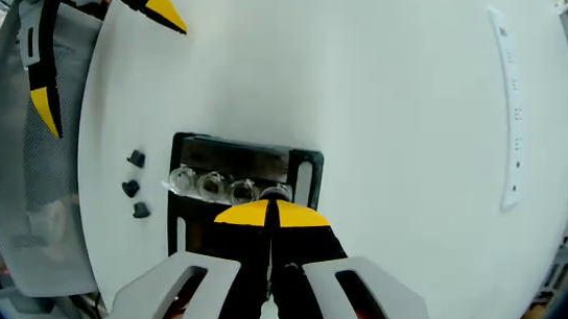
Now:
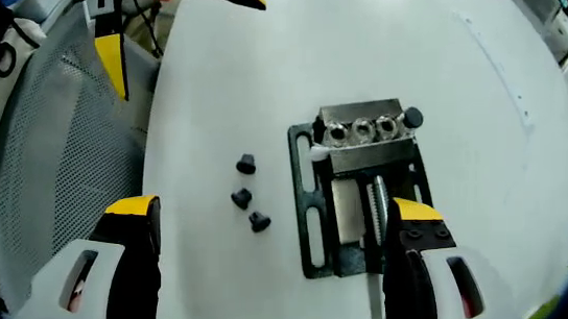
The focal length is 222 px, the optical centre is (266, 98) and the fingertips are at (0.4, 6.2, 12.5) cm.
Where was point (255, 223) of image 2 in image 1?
[137, 213]
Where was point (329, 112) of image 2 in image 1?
[191, 148]
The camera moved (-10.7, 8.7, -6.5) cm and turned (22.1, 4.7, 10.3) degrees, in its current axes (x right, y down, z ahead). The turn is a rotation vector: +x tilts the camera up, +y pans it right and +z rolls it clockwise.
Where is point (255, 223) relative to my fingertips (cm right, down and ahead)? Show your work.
Same point in image 1: (137, 213)
Lens distortion: too large to triangulate
Estimated depth ≈ 16.8 cm
Right of the camera ≈ -0.9 cm
Down from the camera ≈ 10.7 cm
Offset = (right, down, depth) - fingertips = (-0.9, 10.7, 16.8) - (0.4, 6.2, 12.5) = (-1.3, 4.5, 4.3) cm
Between the fingers? no
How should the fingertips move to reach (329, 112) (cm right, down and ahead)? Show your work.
Same point in image 1: (191, 148)
Lens distortion: small
With the camera's turn undone = (191, 148) rotated by (-22.1, -4.7, -10.3) degrees = (174, 275)
Parallax in y = 275 - 112 = 163 px
Pixels from centre = 275 - 98 = 177 px
Depth = (focal length × move down - pixels from centre × move ahead) / parallax = (222 × 8.7 - 177 × (-6.5)) / 163 = (1931.4 - (-1150.5)) / 163 = 3081.9 / 163 = 18.9 cm
Right of the camera = (x - centre x) × depth / focal length = (329 - 266) × 18.9 / 222 = 5.4 cm
Down from the camera = (y - centre y) × depth / focal length = (112 - 98) × 18.9 / 222 = 1.2 cm
Offset = (right, down, depth) - fingertips = (5.4, 1.2, 18.9) - (0.4, 6.2, 12.5) = (5.0, -5.0, 6.4) cm
Between the fingers? no
